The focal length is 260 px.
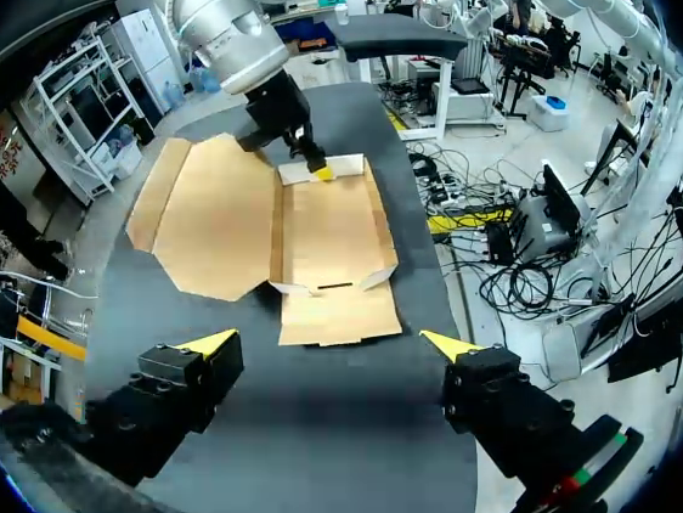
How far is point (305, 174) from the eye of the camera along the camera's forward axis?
0.40 m

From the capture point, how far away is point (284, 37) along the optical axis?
2.90 meters

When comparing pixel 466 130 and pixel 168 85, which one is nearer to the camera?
pixel 466 130

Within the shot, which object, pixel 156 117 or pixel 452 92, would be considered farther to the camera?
pixel 156 117

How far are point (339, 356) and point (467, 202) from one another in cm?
127.3

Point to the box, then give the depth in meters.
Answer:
(331,230), 0.369 meters

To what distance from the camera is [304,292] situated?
1.063 ft

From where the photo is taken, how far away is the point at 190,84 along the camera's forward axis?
306.1cm

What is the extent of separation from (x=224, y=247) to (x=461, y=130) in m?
1.92

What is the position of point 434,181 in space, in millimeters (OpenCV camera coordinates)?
(525, -413, 1332)

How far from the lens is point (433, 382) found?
256 mm

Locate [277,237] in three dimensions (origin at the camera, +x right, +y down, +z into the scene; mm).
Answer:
(-87, -26, 345)

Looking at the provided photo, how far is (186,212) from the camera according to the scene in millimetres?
268

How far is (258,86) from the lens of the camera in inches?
9.53

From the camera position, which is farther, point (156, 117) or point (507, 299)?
point (156, 117)

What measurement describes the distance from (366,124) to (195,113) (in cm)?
317.2

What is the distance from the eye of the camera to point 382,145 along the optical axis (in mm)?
460

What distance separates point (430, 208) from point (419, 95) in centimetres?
111.2
